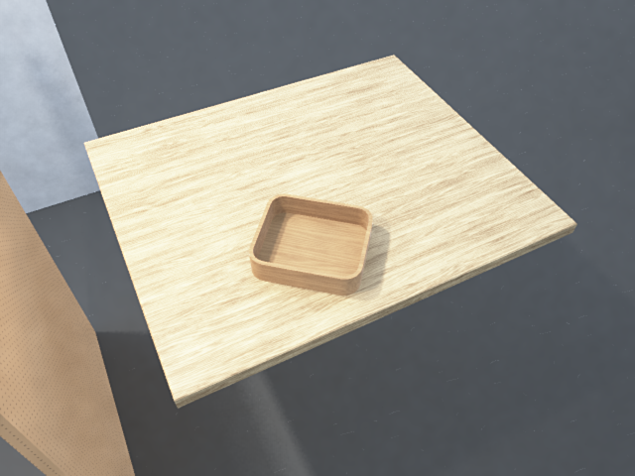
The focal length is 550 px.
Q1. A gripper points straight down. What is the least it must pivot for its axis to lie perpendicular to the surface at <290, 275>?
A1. 89 deg

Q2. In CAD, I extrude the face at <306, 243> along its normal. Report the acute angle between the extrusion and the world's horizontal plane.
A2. 90 deg

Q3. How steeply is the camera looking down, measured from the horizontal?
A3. 50 deg

